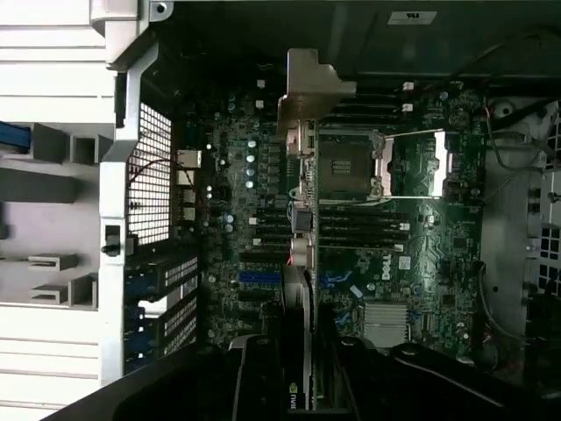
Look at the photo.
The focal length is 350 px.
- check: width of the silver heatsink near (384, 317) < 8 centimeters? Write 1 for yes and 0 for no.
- 1
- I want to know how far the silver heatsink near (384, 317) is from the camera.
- about 13.6 inches
